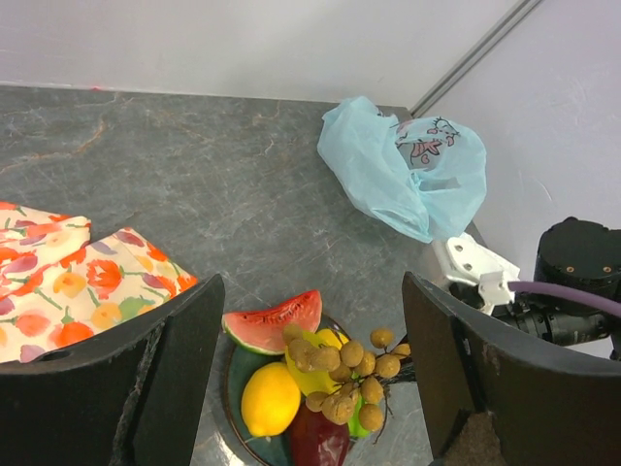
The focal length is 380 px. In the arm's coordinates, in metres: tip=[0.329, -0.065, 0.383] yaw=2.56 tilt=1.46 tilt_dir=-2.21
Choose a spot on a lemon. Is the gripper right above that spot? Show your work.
Lemon: at (273, 397)
Going straight down, the gripper lands at: (161, 407)
Offset right in the image ≈ 0.109 m
Offset up in the image ≈ 0.011 m
Image right, in the arm's axes = (cos(yaw), sin(yaw)) = (cos(2.56), sin(2.56)) = (-0.836, 0.549)
Image up, in the arm's axes = (-sin(yaw), cos(yaw)) = (-0.549, -0.836)
Move = offset right · image right + offset up · image up = 0.109 · (-0.836, 0.549) + 0.011 · (-0.549, -0.836) = (-0.097, 0.051) m
Target = tip + move = (0.329, -0.065) + (-0.097, 0.051) = (0.232, -0.014) m
Length of the move = √((-0.097)² + 0.051²) = 0.110 m
Lined up (within 0.02 m)? 0.110 ≥ 0.02, so no
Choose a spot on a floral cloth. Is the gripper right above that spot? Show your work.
Floral cloth: at (68, 288)
Going straight down, the gripper lands at: (161, 407)
Offset right in the image ≈ -0.124 m
Offset up in the image ≈ 0.105 m
Image right, in the arm's axes = (cos(yaw), sin(yaw)) = (cos(2.56), sin(2.56)) = (-0.836, 0.549)
Image up, in the arm's axes = (-sin(yaw), cos(yaw)) = (-0.549, -0.836)
Move = offset right · image right + offset up · image up = -0.124 · (-0.836, 0.549) + 0.105 · (-0.549, -0.836) = (0.046, -0.156) m
Target = tip + move = (0.329, -0.065) + (0.046, -0.156) = (0.375, -0.221) m
Length of the move = √(0.046² + (-0.156)²) = 0.163 m
Lined up (within 0.02 m)? 0.163 ≥ 0.02, so no
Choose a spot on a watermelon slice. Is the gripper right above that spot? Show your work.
Watermelon slice: at (255, 330)
Going straight down, the gripper lands at: (161, 407)
Offset right in the image ≈ 0.086 m
Offset up in the image ≈ 0.088 m
Image right, in the arm's axes = (cos(yaw), sin(yaw)) = (cos(2.56), sin(2.56)) = (-0.836, 0.549)
Image up, in the arm's axes = (-sin(yaw), cos(yaw)) = (-0.549, -0.836)
Move = offset right · image right + offset up · image up = 0.086 · (-0.836, 0.549) + 0.088 · (-0.549, -0.836) = (-0.120, -0.026) m
Target = tip + move = (0.329, -0.065) + (-0.120, -0.026) = (0.209, -0.091) m
Length of the move = √((-0.120)² + (-0.026)²) = 0.123 m
Lined up (within 0.02 m)? 0.123 ≥ 0.02, so no
